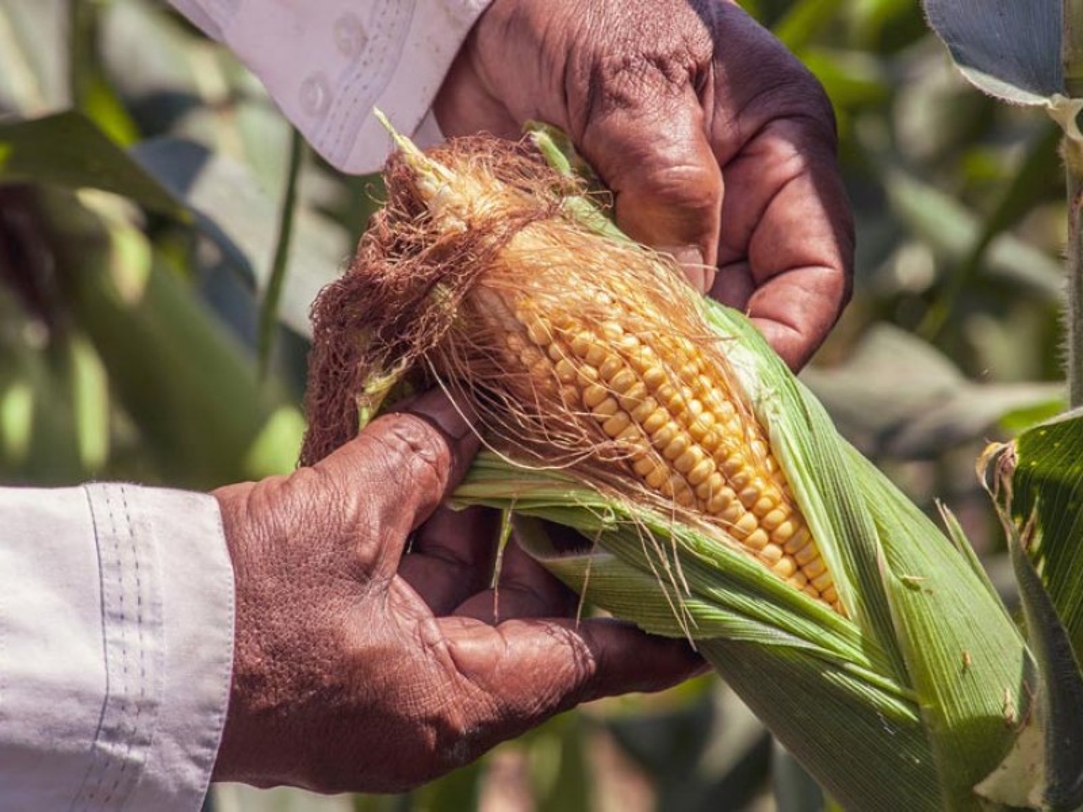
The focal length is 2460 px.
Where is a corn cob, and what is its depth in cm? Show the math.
Pixel: (585, 357)
Endpoints: (390, 187), (841, 605)
Span in pixels = √((841 − 390)² + (605 − 187)²) = 615 px
Physical span ≈ 14.5 cm
Distance from the camera = focal length × physical span ÷ span in pixels = 2460 × 14.5 ÷ 615 = 58.0 cm
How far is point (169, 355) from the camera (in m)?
0.827
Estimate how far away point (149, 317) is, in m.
0.839
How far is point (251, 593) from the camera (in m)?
0.533
